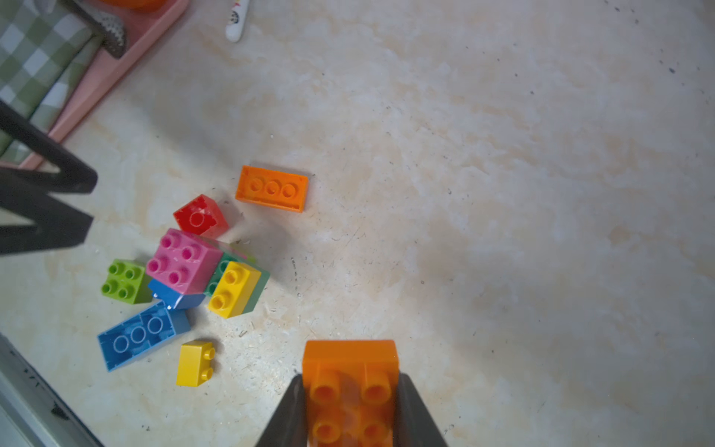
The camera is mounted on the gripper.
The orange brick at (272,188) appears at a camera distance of 23.6cm.
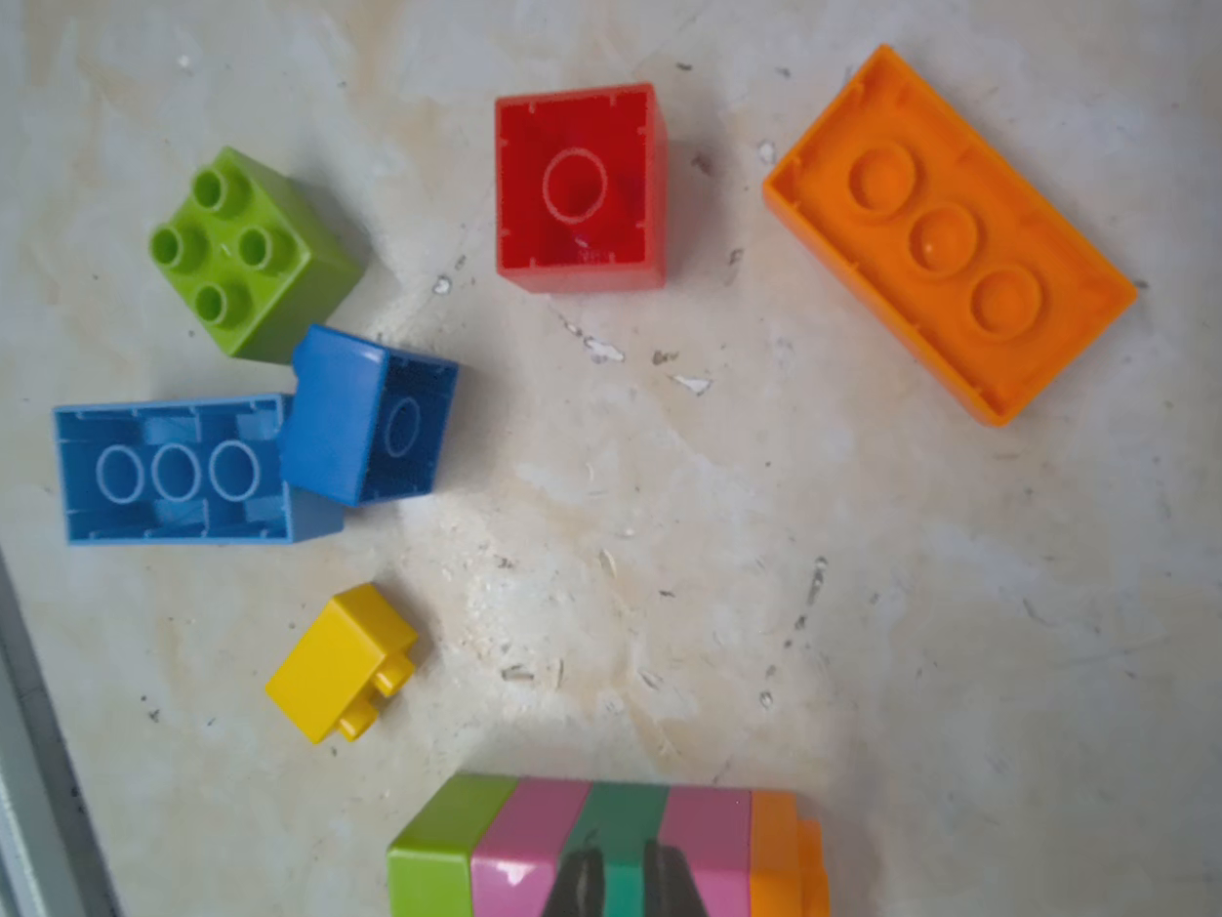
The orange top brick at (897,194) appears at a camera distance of 13.0cm.
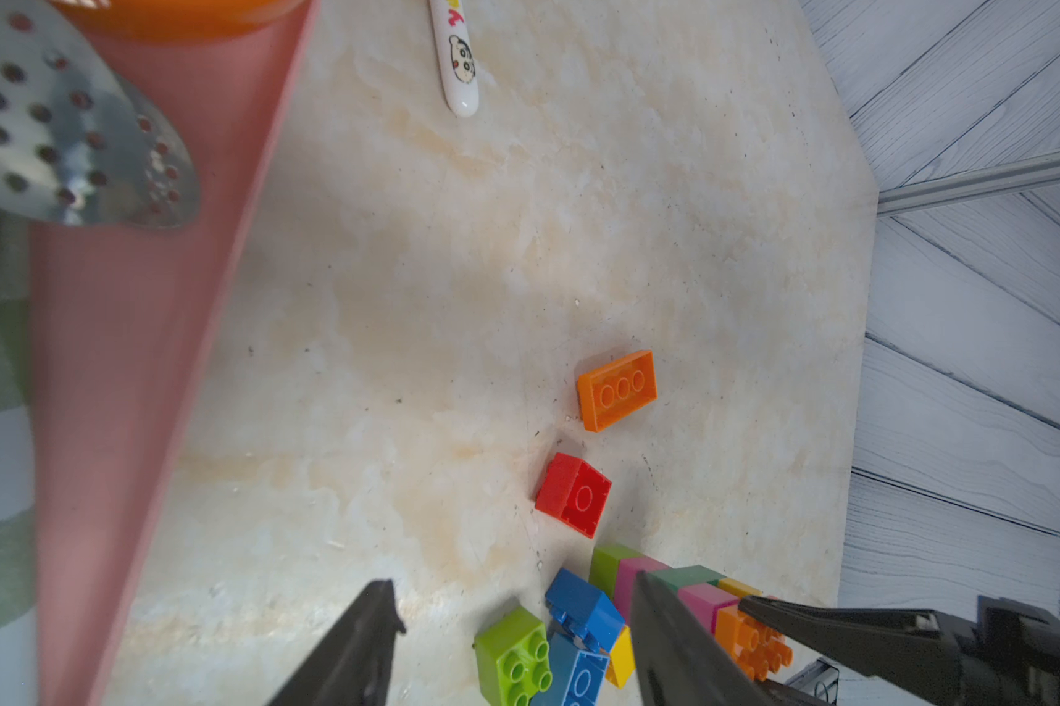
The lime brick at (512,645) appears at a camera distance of 19.9cm.
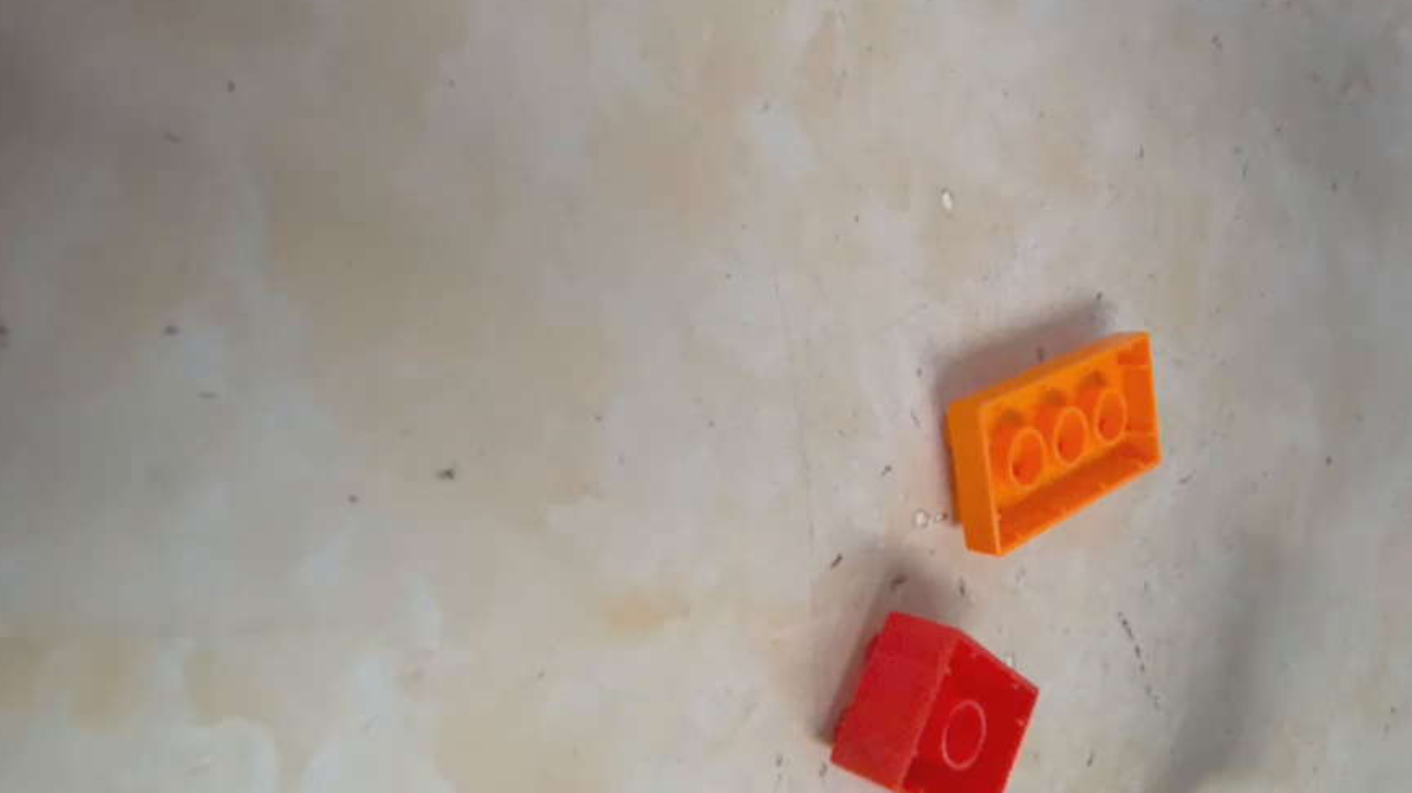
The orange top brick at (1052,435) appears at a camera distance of 24.3cm.
